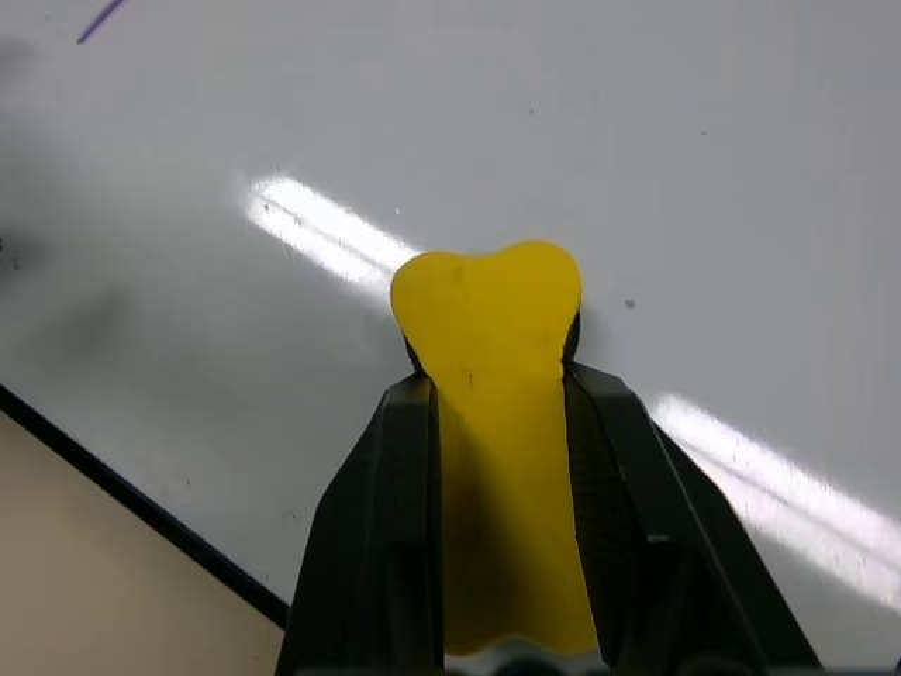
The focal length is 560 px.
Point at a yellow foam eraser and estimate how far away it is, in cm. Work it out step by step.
Pixel: (486, 320)
Edge pixels: (484, 256), (501, 637)
Size in the image = sqrt((501 - 484)^2 + (637 - 256)^2) = 381 px
Actual size ≈ 6.5 cm
Distance from the camera = focal length * actual size / size in the image = 560 * 6.5 / 381 = 9.6 cm
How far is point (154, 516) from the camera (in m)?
0.114
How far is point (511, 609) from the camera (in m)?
0.091
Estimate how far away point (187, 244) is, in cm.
13.1
